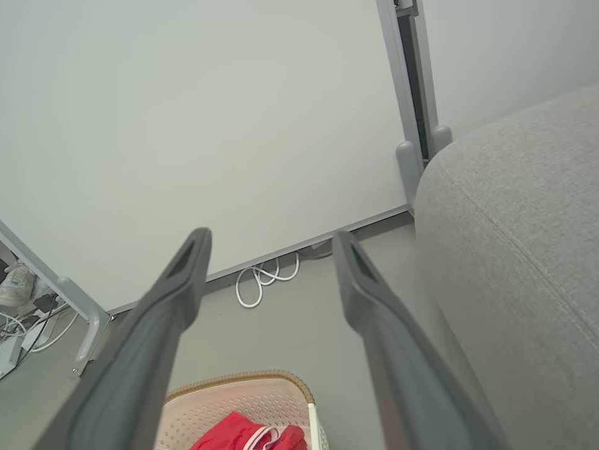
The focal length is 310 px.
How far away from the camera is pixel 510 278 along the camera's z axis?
0.266 meters

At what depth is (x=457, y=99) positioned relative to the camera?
0.647 m

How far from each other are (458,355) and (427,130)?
0.452 metres

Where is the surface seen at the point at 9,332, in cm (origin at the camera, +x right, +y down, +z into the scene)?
(-114.0, 42.5, 107.5)

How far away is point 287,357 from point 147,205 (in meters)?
0.468

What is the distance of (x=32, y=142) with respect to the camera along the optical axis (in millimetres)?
580

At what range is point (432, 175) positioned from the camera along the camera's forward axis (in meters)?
0.419

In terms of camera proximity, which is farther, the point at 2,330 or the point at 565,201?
the point at 2,330

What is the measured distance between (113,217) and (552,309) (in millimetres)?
790

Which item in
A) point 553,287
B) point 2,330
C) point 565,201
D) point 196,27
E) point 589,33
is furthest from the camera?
point 2,330

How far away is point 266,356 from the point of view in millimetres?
663

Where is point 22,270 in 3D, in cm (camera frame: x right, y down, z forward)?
(-111.5, 18.6, 111.8)

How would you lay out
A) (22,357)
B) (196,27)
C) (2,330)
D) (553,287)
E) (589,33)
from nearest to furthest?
(553,287) → (196,27) → (589,33) → (22,357) → (2,330)

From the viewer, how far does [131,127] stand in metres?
0.590

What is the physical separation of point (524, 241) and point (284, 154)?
0.483 m

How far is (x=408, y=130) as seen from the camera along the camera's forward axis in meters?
0.667

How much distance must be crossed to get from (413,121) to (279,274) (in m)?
0.505

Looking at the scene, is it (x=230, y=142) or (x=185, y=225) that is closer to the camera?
(x=230, y=142)

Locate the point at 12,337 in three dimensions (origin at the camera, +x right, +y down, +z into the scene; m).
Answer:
(-1.079, 0.427, 1.033)

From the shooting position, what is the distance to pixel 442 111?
659mm

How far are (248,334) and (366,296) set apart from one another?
70.7cm

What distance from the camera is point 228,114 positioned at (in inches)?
23.63
